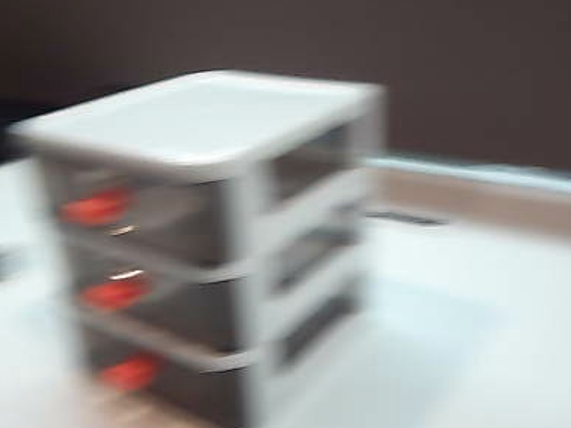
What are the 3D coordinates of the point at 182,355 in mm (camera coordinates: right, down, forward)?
(-53, 73, 341)

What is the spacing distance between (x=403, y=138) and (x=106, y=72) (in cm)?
41.9

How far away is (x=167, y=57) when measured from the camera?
0.828 m

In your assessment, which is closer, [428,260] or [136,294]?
[136,294]

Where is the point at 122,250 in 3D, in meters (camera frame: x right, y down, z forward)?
(-0.082, 0.018, 0.336)

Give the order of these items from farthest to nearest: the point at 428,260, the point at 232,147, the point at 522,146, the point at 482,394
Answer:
the point at 522,146 → the point at 428,260 → the point at 482,394 → the point at 232,147

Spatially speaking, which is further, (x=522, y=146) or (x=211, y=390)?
(x=522, y=146)

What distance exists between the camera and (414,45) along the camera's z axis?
66.2 cm

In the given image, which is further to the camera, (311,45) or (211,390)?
(311,45)

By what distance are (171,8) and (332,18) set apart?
21.0cm

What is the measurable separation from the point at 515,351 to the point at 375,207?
25.5 cm

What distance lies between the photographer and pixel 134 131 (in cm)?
32.8

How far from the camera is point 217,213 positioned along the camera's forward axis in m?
0.292

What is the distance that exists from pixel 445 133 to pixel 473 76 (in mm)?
62

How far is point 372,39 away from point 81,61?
43.0 centimetres

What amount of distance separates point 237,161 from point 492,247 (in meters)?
0.337

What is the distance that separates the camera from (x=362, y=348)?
42.5 centimetres

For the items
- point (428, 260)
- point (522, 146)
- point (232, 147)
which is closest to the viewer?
point (232, 147)

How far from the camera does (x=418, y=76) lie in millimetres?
672

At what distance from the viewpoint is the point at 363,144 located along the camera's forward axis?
15.41 inches

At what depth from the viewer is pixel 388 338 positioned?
17.17 inches

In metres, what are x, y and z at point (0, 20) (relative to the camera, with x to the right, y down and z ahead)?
(-0.411, -0.280, 0.964)

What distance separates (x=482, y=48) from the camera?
24.82 inches
